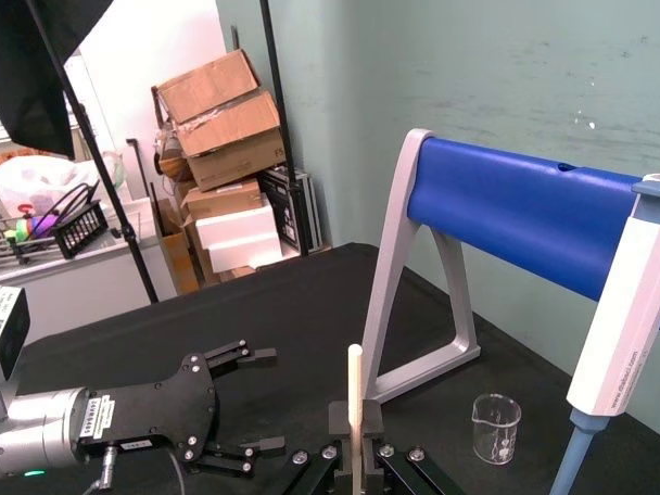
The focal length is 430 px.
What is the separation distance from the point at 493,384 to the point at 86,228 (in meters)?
1.131

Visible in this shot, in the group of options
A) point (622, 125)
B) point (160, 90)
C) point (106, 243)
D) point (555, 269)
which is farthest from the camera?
point (160, 90)

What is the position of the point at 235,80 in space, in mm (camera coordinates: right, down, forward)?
(-363, -636, 1640)

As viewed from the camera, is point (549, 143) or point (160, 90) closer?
point (549, 143)

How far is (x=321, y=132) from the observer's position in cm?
154.1

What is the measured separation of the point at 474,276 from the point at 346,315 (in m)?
0.499

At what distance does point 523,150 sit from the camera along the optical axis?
0.768 meters

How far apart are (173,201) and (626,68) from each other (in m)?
2.244

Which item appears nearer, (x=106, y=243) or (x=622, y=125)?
(x=622, y=125)

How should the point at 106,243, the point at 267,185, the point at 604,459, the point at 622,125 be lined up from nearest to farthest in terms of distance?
1. the point at 604,459
2. the point at 622,125
3. the point at 106,243
4. the point at 267,185

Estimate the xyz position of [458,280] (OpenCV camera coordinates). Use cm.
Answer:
(13.4, 3.5, 44.6)

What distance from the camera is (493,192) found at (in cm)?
29.7

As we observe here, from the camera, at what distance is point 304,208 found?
1.701 metres

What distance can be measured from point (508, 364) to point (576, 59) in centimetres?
46.5

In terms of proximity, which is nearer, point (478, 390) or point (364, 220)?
point (478, 390)

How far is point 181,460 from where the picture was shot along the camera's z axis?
295 millimetres

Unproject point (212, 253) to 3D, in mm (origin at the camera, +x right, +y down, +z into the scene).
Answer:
(-472, 25, 1713)

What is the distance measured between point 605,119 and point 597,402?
0.555 m

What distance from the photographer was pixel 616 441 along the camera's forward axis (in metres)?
0.383

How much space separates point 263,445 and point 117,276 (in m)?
1.002

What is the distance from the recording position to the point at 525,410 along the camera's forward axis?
42.4 cm

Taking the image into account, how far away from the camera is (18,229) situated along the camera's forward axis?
116.9cm

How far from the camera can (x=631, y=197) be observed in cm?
22.0
